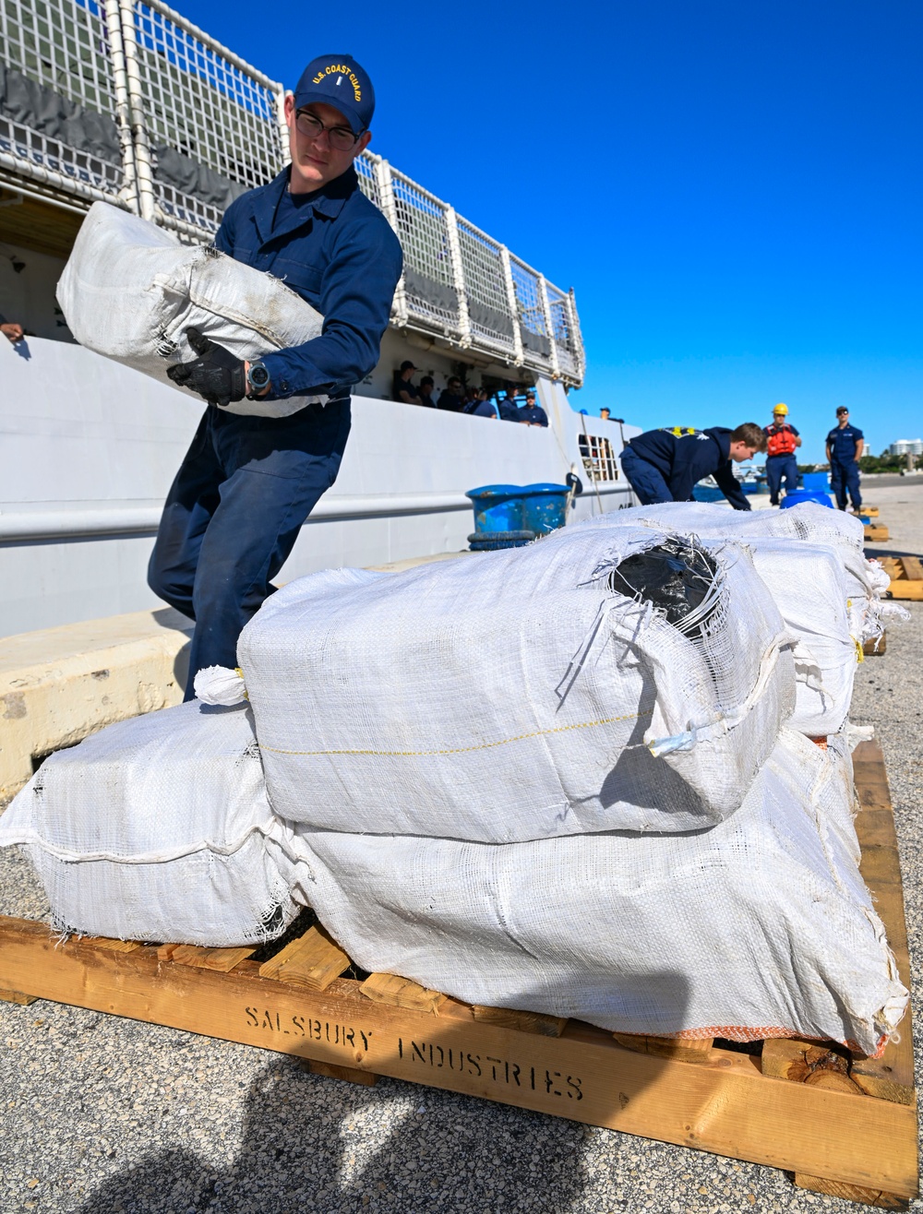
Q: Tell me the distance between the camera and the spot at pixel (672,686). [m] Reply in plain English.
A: 1.33 meters or so.
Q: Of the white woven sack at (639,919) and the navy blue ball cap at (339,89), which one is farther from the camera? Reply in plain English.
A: That would be the navy blue ball cap.
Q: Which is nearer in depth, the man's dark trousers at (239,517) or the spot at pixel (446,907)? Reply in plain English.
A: The spot at pixel (446,907).
